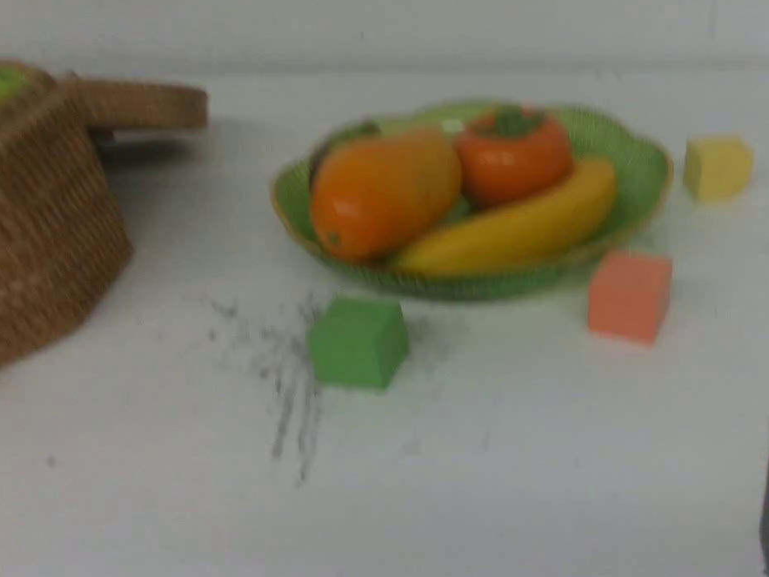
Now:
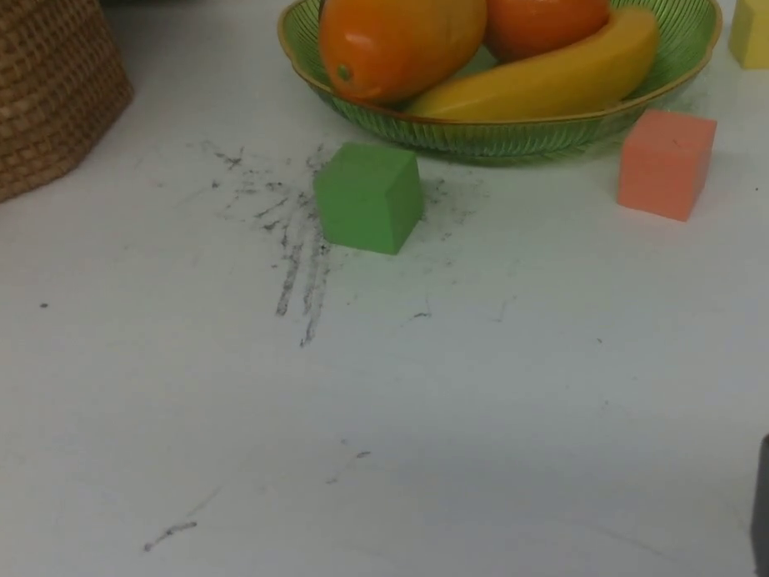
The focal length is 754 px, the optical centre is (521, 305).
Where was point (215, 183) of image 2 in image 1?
[212, 335]
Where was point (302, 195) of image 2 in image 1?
[294, 340]
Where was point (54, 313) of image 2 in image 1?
[59, 470]
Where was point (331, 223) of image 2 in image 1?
[322, 368]
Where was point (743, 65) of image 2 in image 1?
[697, 200]
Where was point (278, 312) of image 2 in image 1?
[274, 454]
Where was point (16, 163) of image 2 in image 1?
[24, 329]
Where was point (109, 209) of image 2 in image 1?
[112, 366]
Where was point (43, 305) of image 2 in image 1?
[48, 460]
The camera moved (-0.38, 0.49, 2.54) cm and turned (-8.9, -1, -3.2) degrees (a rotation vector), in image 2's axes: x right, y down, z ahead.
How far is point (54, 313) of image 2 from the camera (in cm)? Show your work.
Same point in image 1: (59, 470)
Lens distortion: small
Without the rotation = (59, 470) rotated by (8.9, 1, 3.2) degrees = (80, 325)
Shift in x = 80 - 54 = 26 px
Pixels from centre = 80 - 521 = -441 px
Depth = (focal length * move right - pixels from centre * move ahead) / shift = (754 * (-0.38) - (-441) * 2.54) / 26 = (-286.52 - (-1120.14)) / 26 = 833.62 / 26 = 32.1 cm
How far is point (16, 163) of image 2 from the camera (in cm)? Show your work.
Same point in image 1: (24, 329)
Lens distortion: small
Without the rotation = (24, 329) rotated by (8.9, 1, 3.2) degrees = (41, 184)
Shift in x = 41 - 16 = 25 px
Pixels from centre = 41 - 521 = -480 px
Depth = (focal length * move right - pixels from centre * move ahead) / shift = (754 * (-0.38) - (-480) * 2.54) / 25 = (-286.52 - (-1219.2)) / 25 = 932.68 / 25 = 37.3 cm
